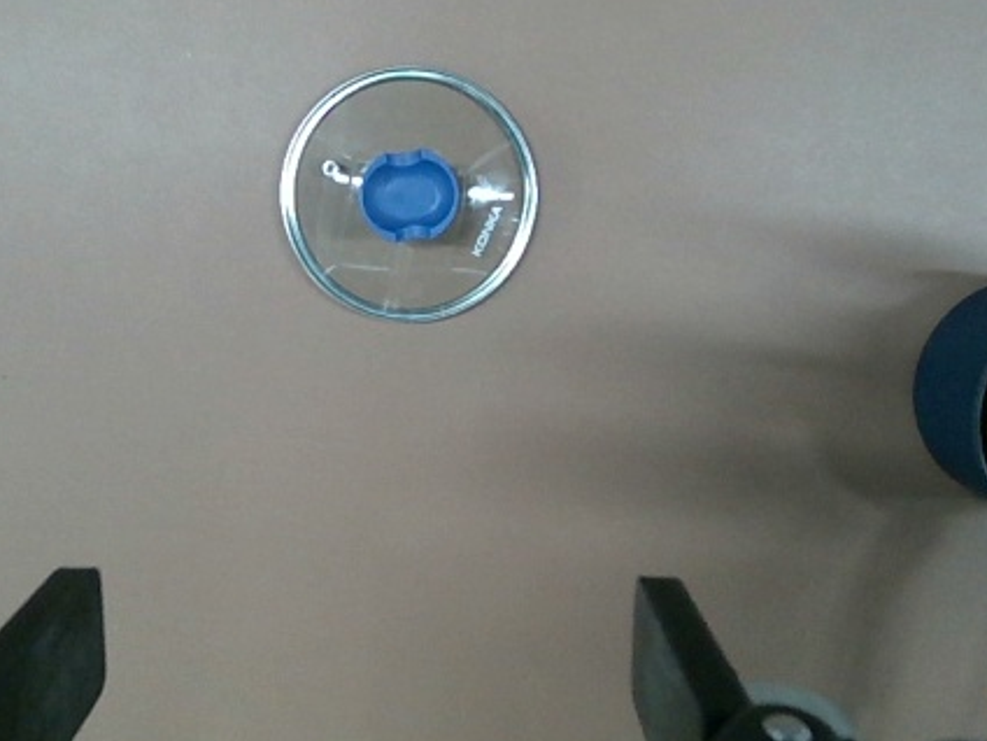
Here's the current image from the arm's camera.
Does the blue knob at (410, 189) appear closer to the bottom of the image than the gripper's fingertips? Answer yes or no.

No.

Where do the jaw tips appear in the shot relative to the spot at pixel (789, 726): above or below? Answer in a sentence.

In the shot, the jaw tips are above the spot at pixel (789, 726).

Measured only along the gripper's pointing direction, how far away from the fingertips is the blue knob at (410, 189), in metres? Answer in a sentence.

Along where the gripper points, the separation between its tips and the blue knob at (410, 189) is 0.41 m.

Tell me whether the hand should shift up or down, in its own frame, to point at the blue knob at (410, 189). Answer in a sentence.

For pointing at the blue knob at (410, 189), the required vertical shift in the end effector's frame is up.

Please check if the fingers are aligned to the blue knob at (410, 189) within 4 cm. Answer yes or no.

No.

